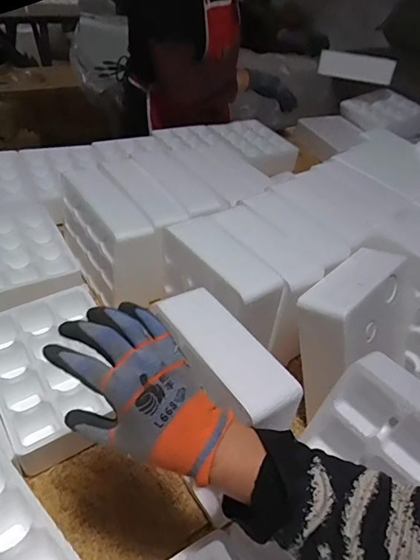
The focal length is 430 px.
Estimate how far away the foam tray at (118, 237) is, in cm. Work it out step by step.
Opposite edges: (79, 169), (145, 307)
True size: about 27.8 cm
Size in the image = sqrt((145 - 79)^2 + (307 - 169)^2) = 153 px
Depth = focal length * true size / size in the image = 430 * 27.8 / 153 = 78.1 cm
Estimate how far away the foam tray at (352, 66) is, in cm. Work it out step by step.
Opposite edges: (319, 61), (394, 73)
True size: about 24.4 cm
Size in the image = sqrt((394 - 319)^2 + (73 - 61)^2) = 76 px
Depth = focal length * true size / size in the image = 430 * 24.4 / 76 = 138.1 cm
